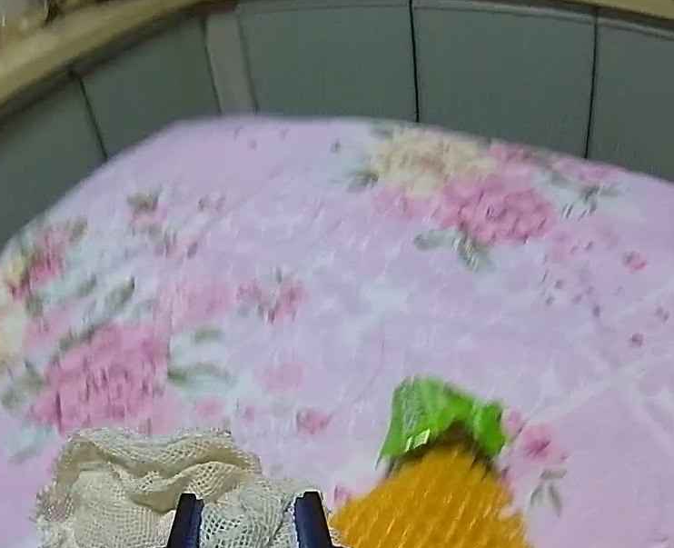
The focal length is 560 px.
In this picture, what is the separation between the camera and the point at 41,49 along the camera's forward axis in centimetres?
70.4

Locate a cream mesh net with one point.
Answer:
[164,499]

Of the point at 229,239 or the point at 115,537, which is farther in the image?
the point at 229,239

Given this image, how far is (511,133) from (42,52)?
891 millimetres

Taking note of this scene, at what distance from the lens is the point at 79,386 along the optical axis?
273 millimetres

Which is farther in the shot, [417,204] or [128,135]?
[128,135]

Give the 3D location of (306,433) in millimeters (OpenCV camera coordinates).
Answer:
(-13, 71, 242)

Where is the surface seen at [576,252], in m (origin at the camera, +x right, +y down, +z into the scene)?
(0.154, -0.019, 0.337)

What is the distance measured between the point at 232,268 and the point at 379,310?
0.324 ft

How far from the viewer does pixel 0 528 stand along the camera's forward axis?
7.99 inches

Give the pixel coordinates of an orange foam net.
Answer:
[446,544]

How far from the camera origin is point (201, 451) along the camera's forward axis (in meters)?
0.13

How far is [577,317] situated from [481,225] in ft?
0.32

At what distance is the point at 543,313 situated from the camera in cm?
29.7

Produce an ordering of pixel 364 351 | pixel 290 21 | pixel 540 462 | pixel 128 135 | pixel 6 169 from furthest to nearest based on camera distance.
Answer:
pixel 290 21 > pixel 128 135 > pixel 6 169 > pixel 364 351 > pixel 540 462

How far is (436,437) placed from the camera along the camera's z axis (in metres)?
0.20

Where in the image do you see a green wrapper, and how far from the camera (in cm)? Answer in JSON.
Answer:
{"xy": [437, 417], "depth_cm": 20.5}

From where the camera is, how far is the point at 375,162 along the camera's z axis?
434 mm

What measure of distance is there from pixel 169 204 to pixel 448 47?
0.84 metres

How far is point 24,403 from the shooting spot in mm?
266
